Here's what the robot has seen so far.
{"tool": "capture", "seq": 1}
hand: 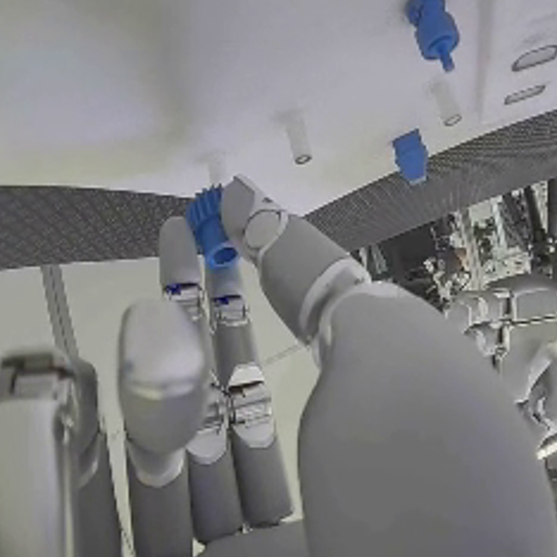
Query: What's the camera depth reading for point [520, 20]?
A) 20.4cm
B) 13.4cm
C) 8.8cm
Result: C
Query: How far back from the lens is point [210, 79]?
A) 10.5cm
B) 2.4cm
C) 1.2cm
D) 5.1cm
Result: A
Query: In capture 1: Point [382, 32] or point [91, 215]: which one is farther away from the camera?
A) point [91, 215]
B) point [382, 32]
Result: A
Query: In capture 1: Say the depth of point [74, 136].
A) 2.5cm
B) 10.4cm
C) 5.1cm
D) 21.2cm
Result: B
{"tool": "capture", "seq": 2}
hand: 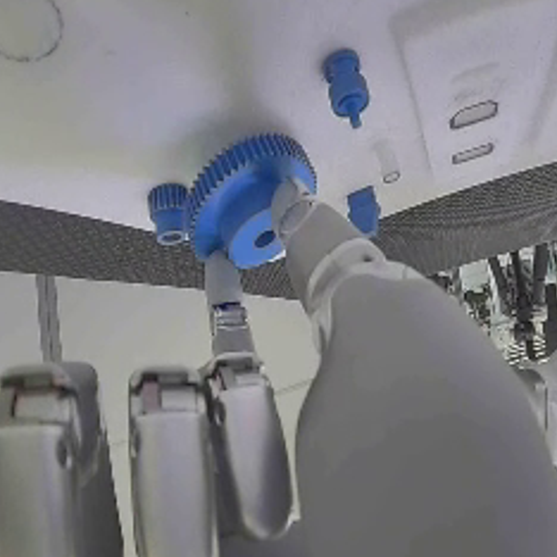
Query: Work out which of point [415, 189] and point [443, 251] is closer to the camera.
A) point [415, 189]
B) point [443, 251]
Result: A
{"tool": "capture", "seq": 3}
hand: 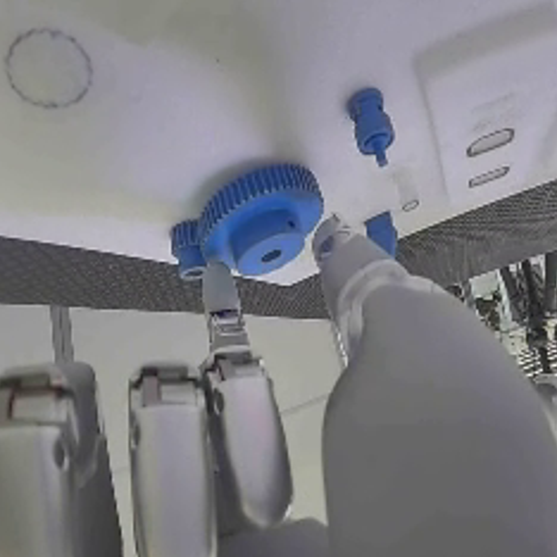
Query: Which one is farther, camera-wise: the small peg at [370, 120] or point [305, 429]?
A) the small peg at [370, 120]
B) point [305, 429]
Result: B
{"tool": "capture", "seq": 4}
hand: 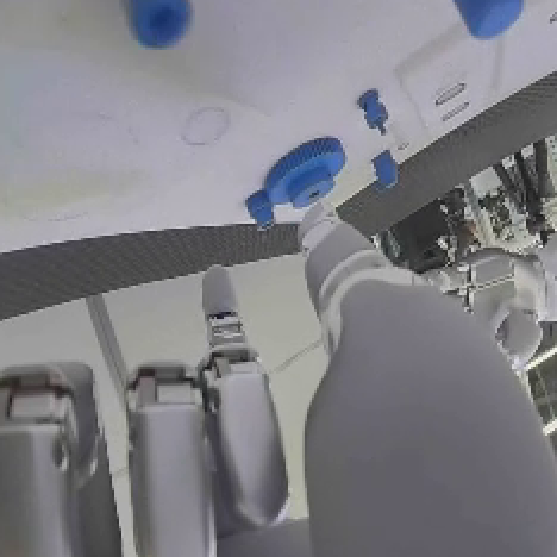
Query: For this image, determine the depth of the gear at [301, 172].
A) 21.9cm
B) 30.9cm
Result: A
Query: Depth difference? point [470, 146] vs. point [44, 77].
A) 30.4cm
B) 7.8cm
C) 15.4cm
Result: A
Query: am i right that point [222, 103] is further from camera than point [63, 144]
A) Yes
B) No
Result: A
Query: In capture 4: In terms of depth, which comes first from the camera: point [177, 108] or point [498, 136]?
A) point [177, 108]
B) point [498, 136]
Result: A
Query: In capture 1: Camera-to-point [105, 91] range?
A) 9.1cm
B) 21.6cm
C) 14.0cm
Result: A
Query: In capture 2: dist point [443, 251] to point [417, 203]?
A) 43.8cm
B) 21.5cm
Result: B
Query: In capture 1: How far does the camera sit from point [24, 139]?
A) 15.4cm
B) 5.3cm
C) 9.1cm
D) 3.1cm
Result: C
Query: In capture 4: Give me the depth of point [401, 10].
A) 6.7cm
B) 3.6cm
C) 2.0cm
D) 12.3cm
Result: D
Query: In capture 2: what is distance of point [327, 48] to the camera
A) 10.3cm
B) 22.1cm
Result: A
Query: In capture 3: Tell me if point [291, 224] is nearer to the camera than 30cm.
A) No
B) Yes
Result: B
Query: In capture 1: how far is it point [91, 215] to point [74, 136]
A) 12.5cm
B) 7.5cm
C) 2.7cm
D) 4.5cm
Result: B
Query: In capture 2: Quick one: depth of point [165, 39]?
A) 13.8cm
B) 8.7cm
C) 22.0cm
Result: B
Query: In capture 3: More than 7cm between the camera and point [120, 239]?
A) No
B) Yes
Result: B
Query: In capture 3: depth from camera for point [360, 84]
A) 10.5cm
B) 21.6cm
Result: A
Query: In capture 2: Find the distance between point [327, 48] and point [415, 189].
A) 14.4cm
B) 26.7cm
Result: A
